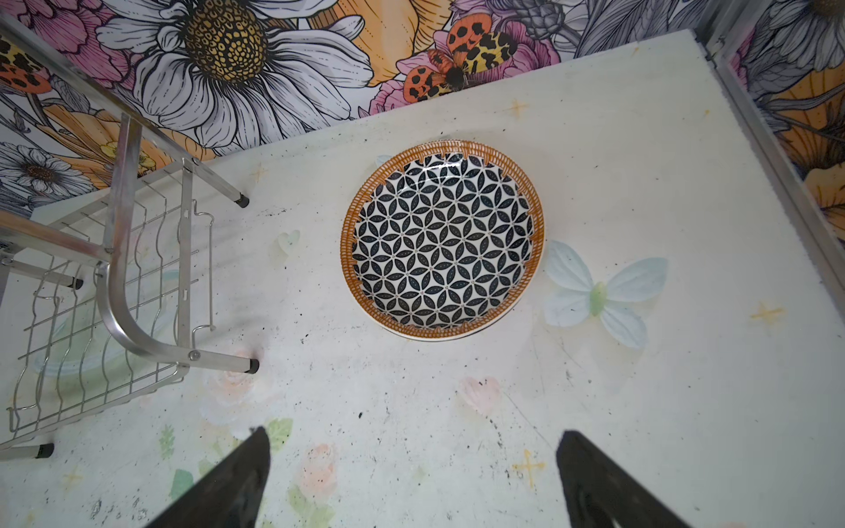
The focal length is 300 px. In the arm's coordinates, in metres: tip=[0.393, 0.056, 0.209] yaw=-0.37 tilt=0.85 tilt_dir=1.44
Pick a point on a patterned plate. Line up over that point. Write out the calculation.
Patterned plate: at (441, 239)
Going straight down, the gripper lands at: (467, 413)
Offset right in the picture ≈ -0.016 m
Offset up in the picture ≈ 0.163 m
Picture right, in the arm's axes = (cos(yaw), sin(yaw)) = (cos(-0.37), sin(-0.37)) = (0.932, -0.362)
Picture up, in the arm's axes = (-sin(yaw), cos(yaw)) = (0.362, 0.932)
Move = offset right × picture right + offset up × picture up = -0.016 × (0.932, -0.362) + 0.163 × (0.362, 0.932) = (0.044, 0.158) m
Target = tip + move = (0.393, 0.056) + (0.044, 0.158) = (0.437, 0.214) m
Length of the move = √(0.044² + 0.158²) = 0.164 m
Already lined up (within 0.02 m)? 0.164 ≥ 0.02, so no
